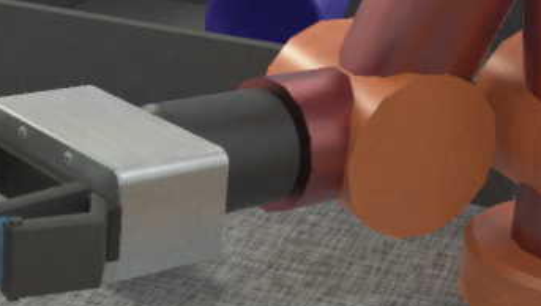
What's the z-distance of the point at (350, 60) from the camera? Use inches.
24.8 in
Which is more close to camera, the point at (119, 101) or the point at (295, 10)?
The point at (119, 101)
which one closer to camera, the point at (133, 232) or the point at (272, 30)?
The point at (133, 232)
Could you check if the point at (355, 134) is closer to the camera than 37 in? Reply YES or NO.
YES
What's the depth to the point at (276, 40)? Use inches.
39.4 in
